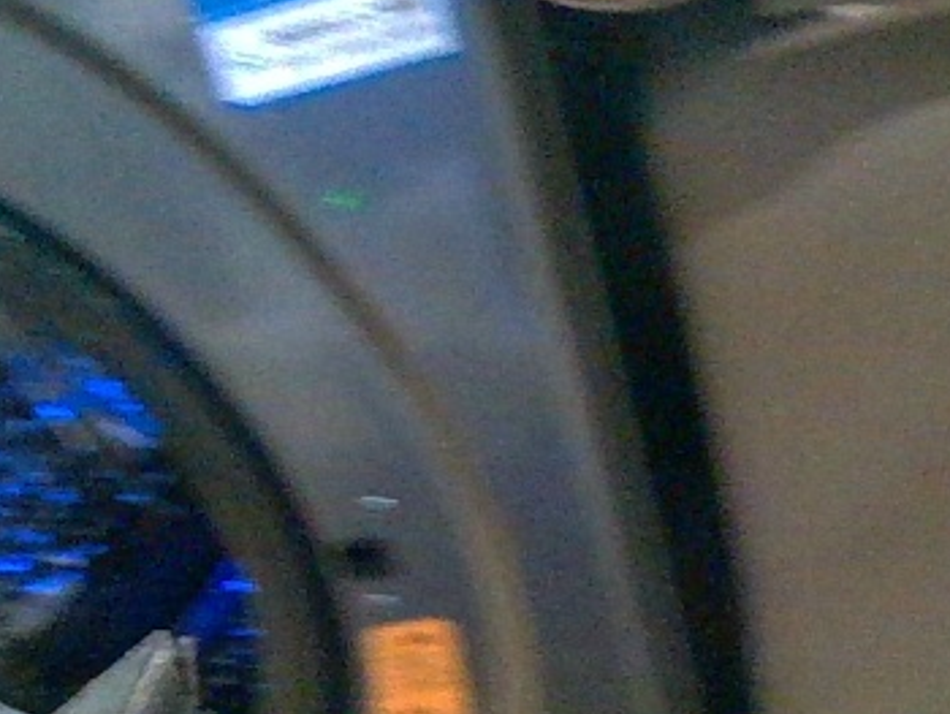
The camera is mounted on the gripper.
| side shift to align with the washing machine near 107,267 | 12.3 cm left |
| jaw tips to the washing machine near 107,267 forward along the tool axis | 22.2 cm |
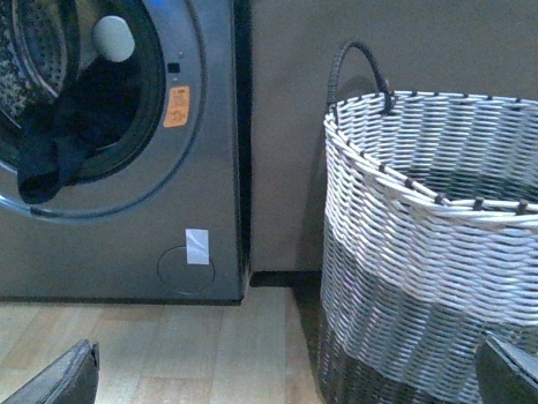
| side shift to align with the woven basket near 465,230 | 20.5 cm right |
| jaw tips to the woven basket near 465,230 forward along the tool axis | 30.2 cm |
